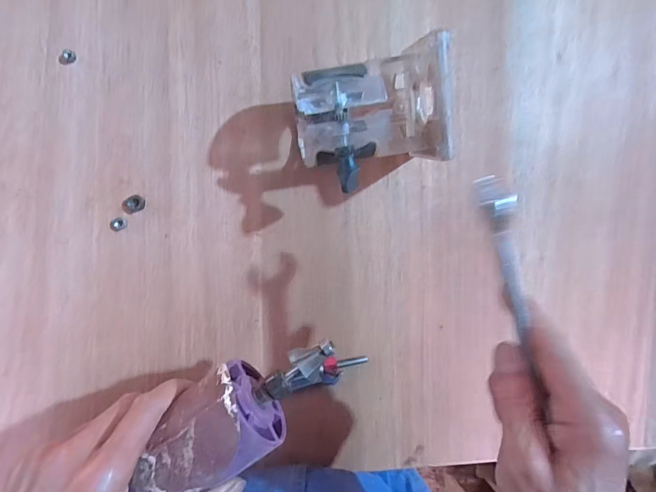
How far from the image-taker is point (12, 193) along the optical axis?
0.31m

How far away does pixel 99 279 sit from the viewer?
328 millimetres

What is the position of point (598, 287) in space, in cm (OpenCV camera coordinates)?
(27.4, 4.2, 39.1)

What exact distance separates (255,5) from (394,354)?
33.2 cm

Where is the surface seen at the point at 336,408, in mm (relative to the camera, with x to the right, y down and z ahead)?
(8, 153, 363)

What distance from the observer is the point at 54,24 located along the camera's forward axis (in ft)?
1.01

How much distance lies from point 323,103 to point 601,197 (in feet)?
0.99

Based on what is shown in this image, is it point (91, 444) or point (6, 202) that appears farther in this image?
point (6, 202)

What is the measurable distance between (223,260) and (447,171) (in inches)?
8.65

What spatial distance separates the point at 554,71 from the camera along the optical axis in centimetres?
35.9

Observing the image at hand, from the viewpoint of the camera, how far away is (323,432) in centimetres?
36.4

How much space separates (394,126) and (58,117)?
10.88 inches

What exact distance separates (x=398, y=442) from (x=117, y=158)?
36.3 centimetres

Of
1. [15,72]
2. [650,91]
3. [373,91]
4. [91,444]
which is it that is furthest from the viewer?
[650,91]

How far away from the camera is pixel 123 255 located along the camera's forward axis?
32.9cm

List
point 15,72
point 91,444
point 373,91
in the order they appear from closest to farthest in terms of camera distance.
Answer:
point 91,444 → point 373,91 → point 15,72

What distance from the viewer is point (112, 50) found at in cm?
31.5

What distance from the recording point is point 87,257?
0.33 meters

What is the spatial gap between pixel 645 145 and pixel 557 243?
0.13 meters

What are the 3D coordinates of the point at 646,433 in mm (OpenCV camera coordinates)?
(341, 201, 413)

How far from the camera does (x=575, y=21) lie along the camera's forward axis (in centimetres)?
35.9

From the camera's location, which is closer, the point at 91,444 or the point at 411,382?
the point at 91,444

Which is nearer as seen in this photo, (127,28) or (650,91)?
(127,28)
